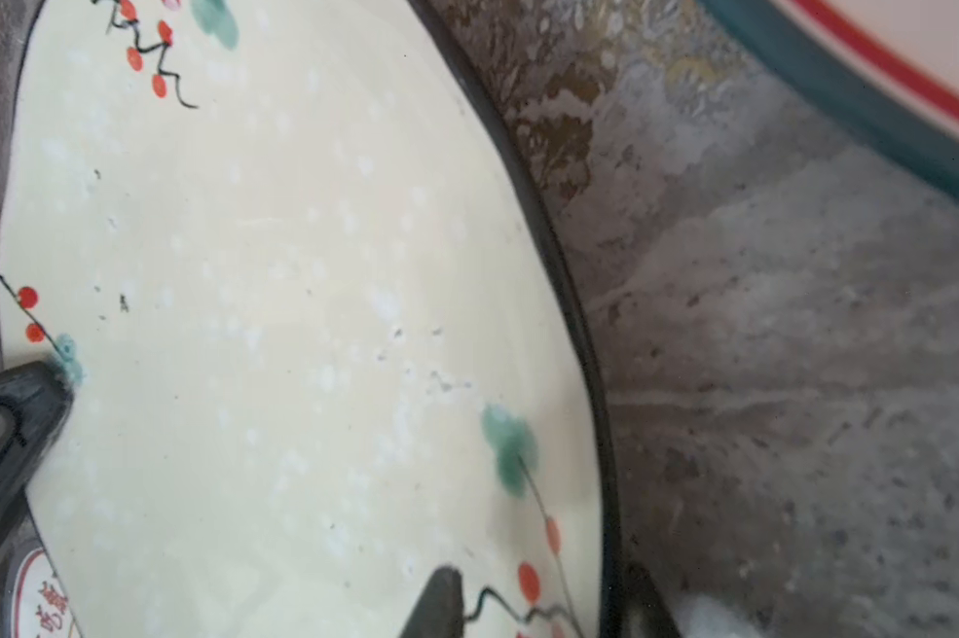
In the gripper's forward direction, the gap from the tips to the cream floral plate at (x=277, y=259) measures 2 in.
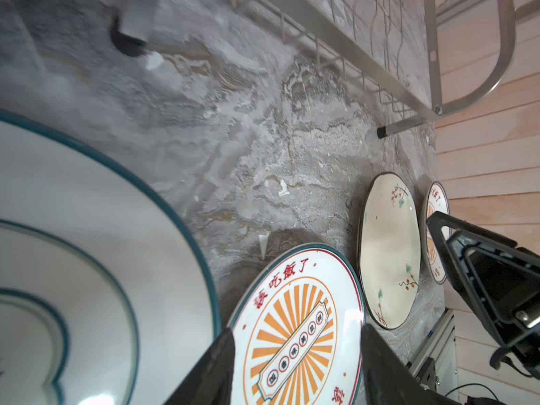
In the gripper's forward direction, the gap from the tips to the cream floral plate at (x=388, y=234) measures 9 in.
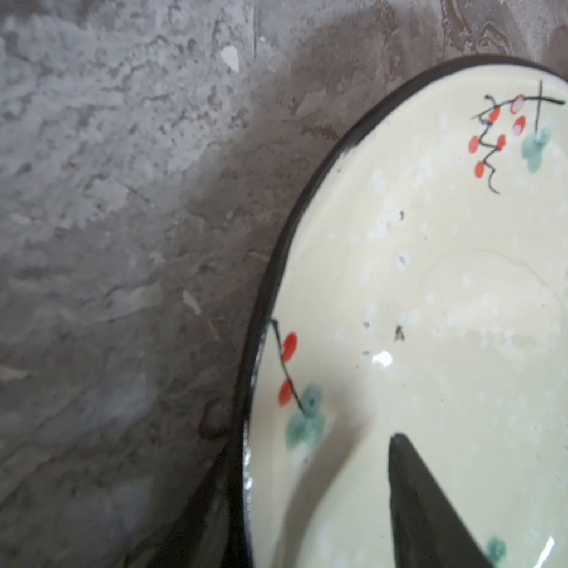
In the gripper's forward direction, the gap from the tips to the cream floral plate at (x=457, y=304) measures 2 in.
